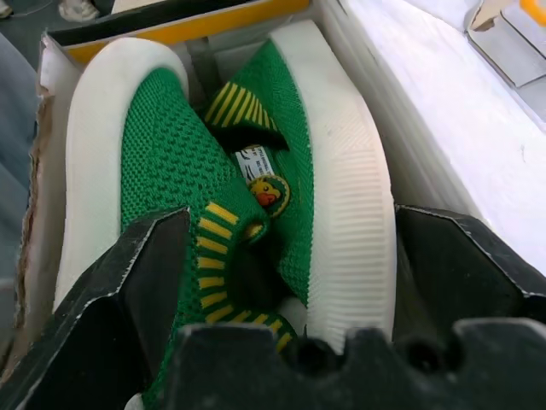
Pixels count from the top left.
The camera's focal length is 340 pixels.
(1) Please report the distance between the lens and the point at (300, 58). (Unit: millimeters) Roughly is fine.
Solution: About 132 mm
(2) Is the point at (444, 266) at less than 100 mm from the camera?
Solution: Yes
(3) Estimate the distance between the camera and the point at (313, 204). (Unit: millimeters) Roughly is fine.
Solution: About 99 mm
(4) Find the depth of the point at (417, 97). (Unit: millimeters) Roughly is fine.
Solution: About 106 mm
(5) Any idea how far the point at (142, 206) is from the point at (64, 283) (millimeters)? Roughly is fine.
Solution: About 31 mm
